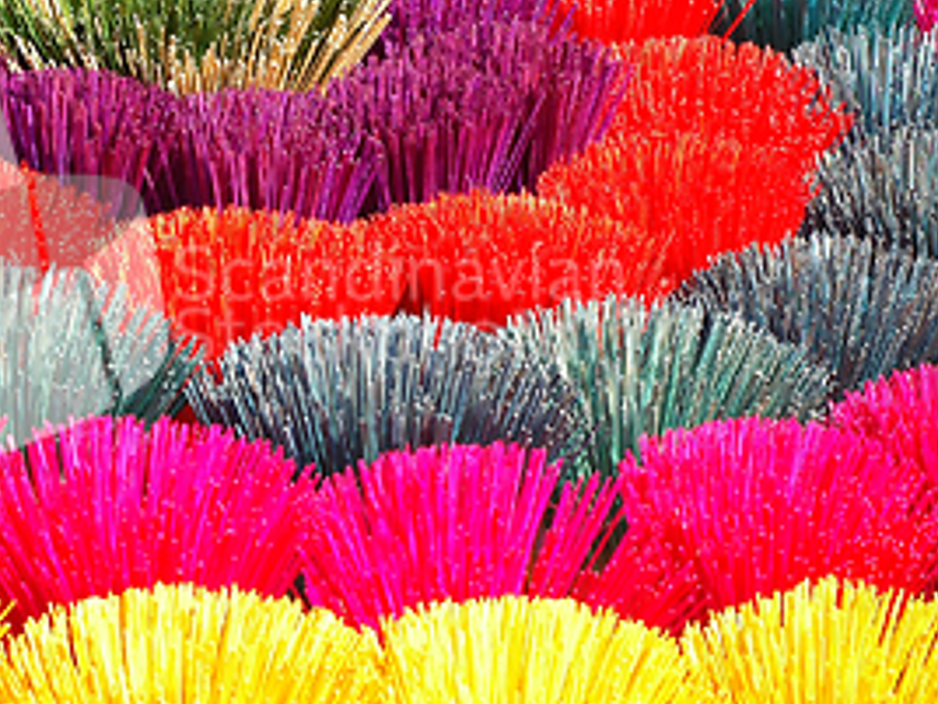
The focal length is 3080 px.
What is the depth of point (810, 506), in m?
2.28
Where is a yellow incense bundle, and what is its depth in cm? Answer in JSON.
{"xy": [176, 698], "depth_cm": 208.1}
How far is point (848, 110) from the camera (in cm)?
304.5
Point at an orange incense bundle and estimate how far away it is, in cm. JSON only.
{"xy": [516, 257], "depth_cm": 260.5}
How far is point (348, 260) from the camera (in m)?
2.63
